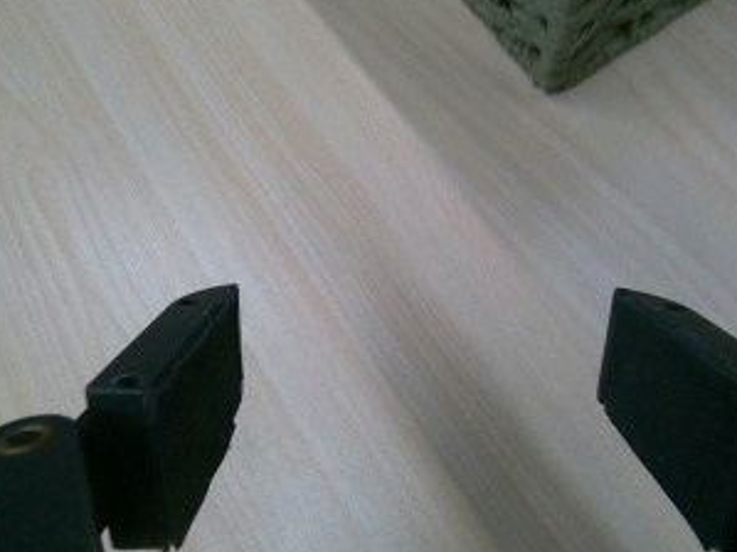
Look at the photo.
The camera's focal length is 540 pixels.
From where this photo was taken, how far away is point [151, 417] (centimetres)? About 6.5 centimetres.
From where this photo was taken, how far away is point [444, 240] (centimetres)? About 16.6 centimetres.
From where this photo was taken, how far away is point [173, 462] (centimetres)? About 7.0 centimetres.
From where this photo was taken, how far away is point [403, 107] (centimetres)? About 18.0 centimetres.
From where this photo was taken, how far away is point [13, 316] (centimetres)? About 18.8 centimetres.
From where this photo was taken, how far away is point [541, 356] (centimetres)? About 15.3 centimetres.
